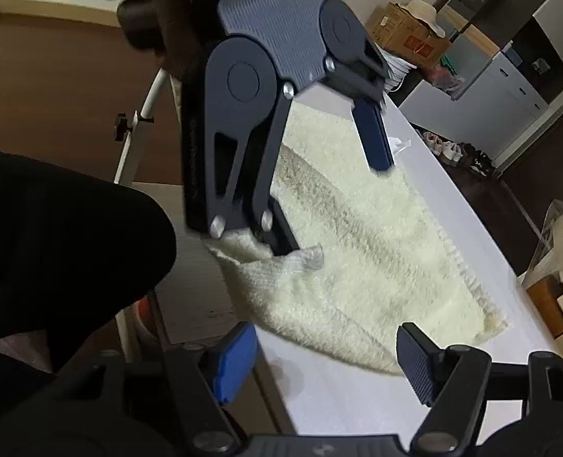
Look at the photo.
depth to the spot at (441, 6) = 199.4 centimeters
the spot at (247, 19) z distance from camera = 14.6 centimeters
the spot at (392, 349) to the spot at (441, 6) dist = 250.4 centimeters
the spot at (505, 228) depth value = 248.0 centimeters
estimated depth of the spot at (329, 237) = 26.5 centimeters
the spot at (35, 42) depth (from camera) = 126.5 centimeters
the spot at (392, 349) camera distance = 22.2 centimeters
